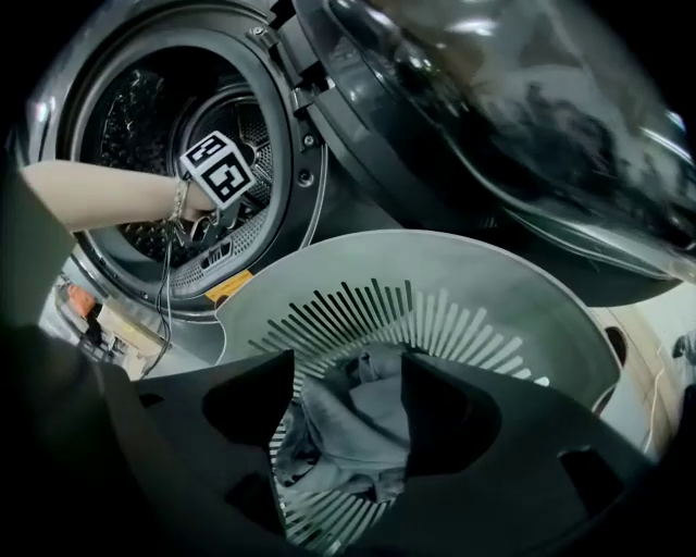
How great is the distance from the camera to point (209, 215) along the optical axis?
0.733 ft

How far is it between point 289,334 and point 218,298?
13.9cm

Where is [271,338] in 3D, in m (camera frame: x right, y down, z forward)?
(-0.114, 0.096, 0.223)

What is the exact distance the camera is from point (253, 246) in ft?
0.69

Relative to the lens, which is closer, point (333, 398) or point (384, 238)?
point (384, 238)

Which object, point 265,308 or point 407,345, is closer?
point 265,308

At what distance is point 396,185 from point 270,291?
0.599 feet

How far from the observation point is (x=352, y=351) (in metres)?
0.34

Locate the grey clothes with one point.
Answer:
[353,430]

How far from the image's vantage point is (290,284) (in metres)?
0.20

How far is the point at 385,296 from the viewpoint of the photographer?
0.695 ft

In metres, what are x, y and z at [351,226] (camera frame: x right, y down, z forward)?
(0.005, -0.058, 0.192)

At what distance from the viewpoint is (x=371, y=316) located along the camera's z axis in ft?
0.86

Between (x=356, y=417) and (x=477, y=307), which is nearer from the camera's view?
(x=477, y=307)

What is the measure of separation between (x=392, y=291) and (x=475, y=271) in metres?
0.10

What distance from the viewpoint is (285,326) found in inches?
9.14

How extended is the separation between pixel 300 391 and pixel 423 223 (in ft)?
1.01

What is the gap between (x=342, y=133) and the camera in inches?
3.81
